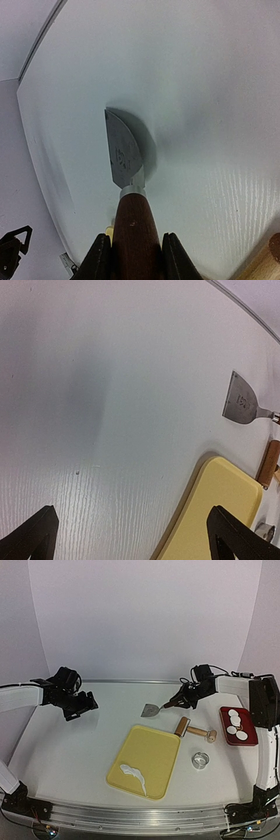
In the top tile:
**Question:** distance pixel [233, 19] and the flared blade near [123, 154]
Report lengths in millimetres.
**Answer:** I get 161 millimetres.

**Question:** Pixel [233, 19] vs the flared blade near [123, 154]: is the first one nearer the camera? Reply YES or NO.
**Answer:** YES

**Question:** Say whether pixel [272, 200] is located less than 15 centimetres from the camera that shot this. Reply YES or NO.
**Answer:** YES

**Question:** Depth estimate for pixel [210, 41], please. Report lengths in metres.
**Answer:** 0.117 metres or so.

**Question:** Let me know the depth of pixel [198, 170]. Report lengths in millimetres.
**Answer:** It's about 152 millimetres away.

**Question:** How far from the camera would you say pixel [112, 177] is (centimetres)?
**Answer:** The depth is 25.0 centimetres.

